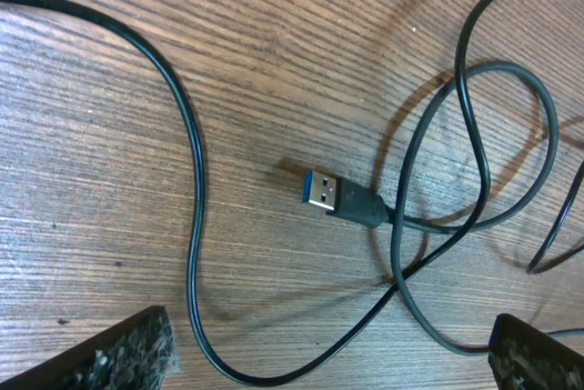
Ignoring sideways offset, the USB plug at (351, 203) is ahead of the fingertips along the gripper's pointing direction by 5.5 cm.
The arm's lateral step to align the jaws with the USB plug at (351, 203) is 0.7 cm to the right.
